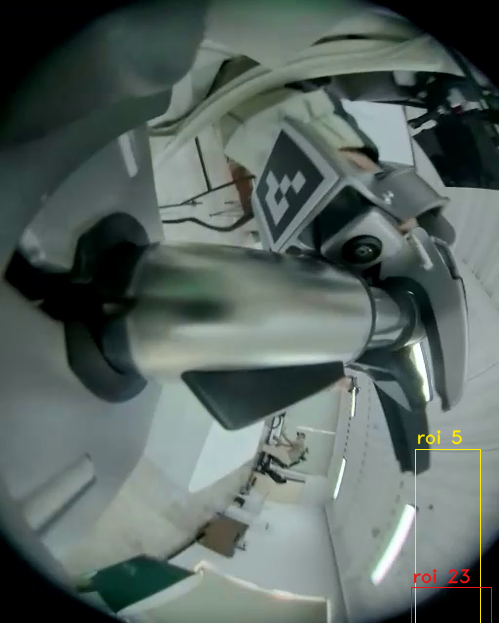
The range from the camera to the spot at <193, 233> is 4 ft.
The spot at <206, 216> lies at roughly 4 ft from the camera.
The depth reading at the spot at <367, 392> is 11 ft.
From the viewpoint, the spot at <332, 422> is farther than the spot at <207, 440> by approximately 12 ft.
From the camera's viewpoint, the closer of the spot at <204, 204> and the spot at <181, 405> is the spot at <181, 405>.
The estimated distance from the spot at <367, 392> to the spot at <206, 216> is 17 ft.
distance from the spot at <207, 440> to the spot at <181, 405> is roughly 1 ft
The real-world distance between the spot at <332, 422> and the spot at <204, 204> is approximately 23 ft.
